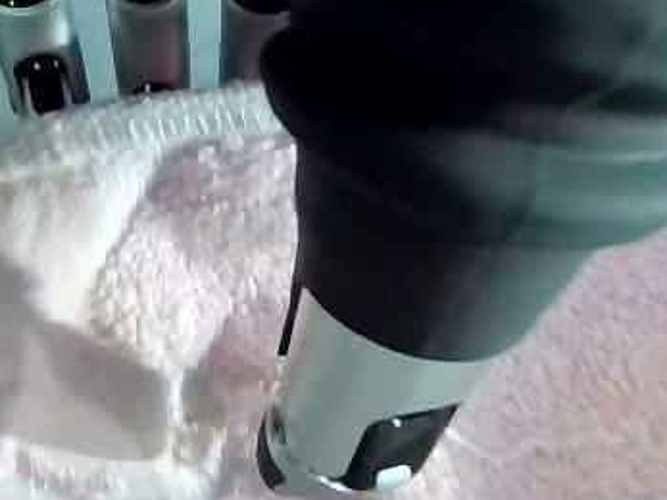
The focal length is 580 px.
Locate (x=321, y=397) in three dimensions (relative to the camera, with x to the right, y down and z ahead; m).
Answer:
(-0.002, 0.019, 0.080)

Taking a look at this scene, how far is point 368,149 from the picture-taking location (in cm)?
6.2

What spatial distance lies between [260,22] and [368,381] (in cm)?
7.2

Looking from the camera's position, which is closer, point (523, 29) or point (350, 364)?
point (523, 29)

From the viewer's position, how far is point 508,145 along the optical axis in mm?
62

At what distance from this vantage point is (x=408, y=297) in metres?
0.071

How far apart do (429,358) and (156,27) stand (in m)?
0.086

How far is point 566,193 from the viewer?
6.5 cm

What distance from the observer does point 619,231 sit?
0.228ft

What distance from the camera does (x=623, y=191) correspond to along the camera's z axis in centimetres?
6.7

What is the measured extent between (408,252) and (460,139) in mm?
15

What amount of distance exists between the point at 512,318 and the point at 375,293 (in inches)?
0.68

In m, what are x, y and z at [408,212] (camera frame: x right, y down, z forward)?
(0.008, -0.004, 0.065)

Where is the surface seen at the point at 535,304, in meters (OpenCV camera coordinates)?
(0.025, 0.007, 0.076)

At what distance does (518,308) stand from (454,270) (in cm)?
1.1

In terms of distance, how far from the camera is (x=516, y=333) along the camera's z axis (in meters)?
0.077

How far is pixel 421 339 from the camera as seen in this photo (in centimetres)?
7.4

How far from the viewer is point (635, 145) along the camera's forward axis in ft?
0.211
